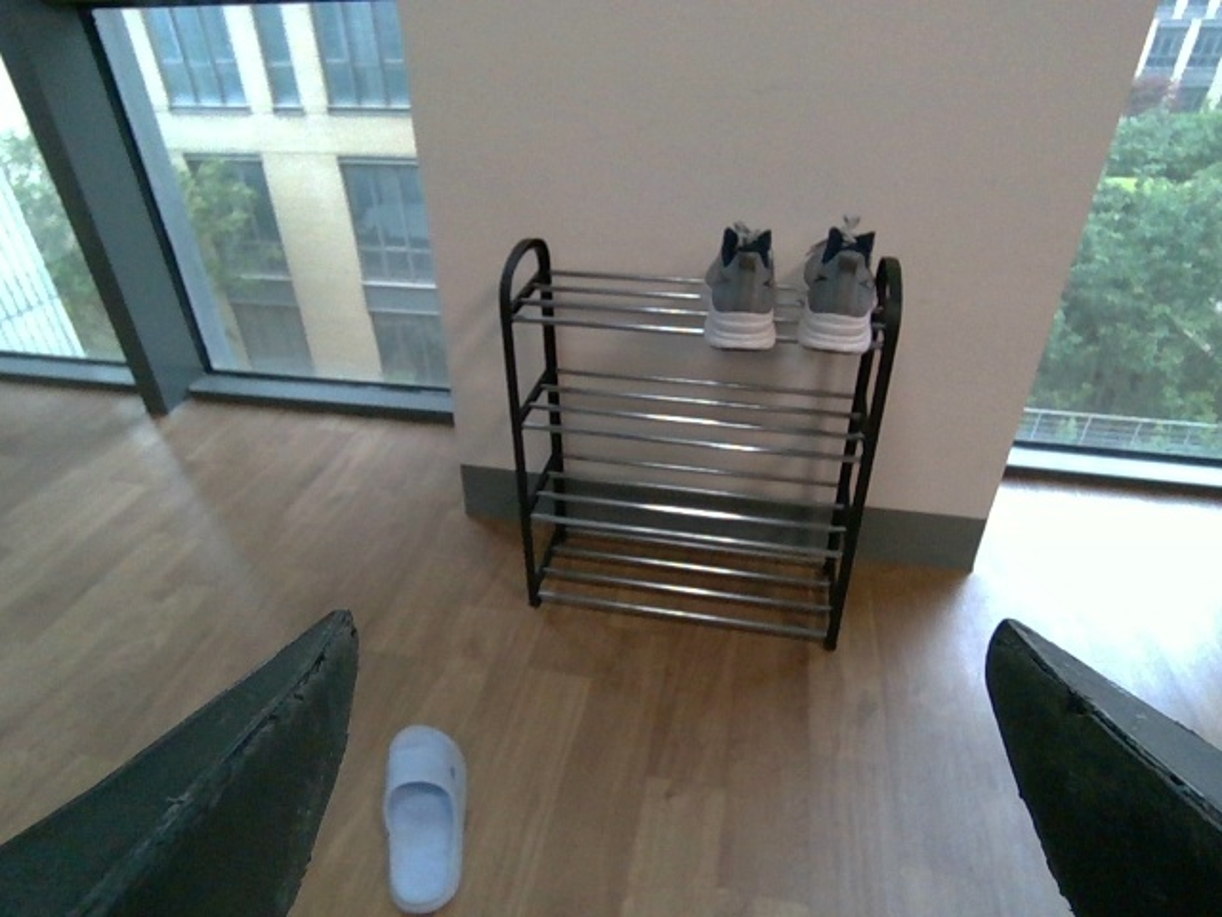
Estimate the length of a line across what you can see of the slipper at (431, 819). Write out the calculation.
True size ≈ 9.2 cm
Opposite edges: (384, 818), (464, 821)
Apparent size = √((464 − 384)² + (821 − 818)²) = 80 px
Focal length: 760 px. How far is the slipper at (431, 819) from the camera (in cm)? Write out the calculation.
Depth = focal length × true size / apparent size = 760 × 9.2 / 80 = 87.4 cm
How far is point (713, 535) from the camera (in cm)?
127.0
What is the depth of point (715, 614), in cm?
114.0
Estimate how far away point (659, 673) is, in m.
1.054
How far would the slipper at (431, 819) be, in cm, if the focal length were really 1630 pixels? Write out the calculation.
Depth = focal length × true size / apparent size = 1630 × 9.2 / 80 = 187.4 cm
